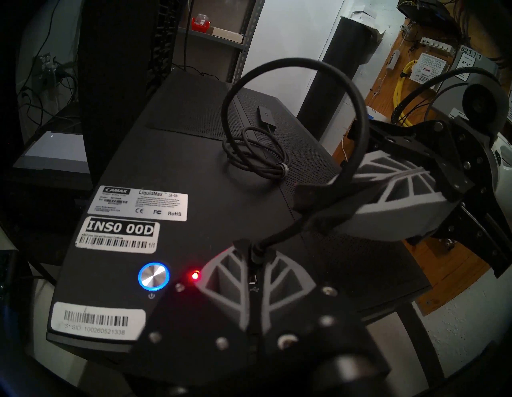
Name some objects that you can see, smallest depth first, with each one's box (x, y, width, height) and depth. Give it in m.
yellow cable: [393, 60, 24, 67]; 0.911 m
tall black column: [297, 17, 75, 123]; 1.230 m

